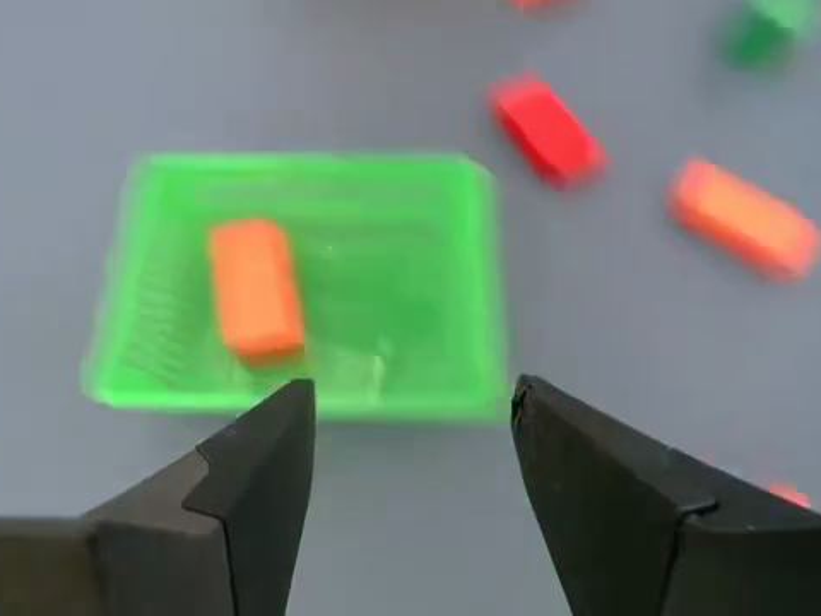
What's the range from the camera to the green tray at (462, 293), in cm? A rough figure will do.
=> 24
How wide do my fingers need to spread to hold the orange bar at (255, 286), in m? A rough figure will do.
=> 0.04
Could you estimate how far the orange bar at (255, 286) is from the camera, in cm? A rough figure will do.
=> 25
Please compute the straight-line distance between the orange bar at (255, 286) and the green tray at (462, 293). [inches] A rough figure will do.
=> 4
